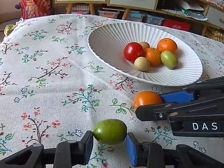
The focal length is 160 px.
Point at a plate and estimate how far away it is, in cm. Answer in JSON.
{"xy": [114, 38], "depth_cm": 29.9}
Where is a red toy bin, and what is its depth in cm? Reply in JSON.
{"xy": [36, 1], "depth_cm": 91.0}
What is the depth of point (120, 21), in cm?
42.5
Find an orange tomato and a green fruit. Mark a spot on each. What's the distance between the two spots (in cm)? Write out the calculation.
Orange tomato: pixel (145, 98), depth ≈ 18.3 cm
Green fruit: pixel (110, 131), depth ≈ 14.6 cm
Difference in the image plane ≈ 5.2 cm
Depth difference = 18.3 − 14.6 = 3.7 cm
Straight-line distance = √(difference in the image plane² + depth difference²) = √(5.2² + 3.7²) = 6.4 cm
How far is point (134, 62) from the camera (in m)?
0.256
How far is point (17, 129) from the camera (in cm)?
16.5
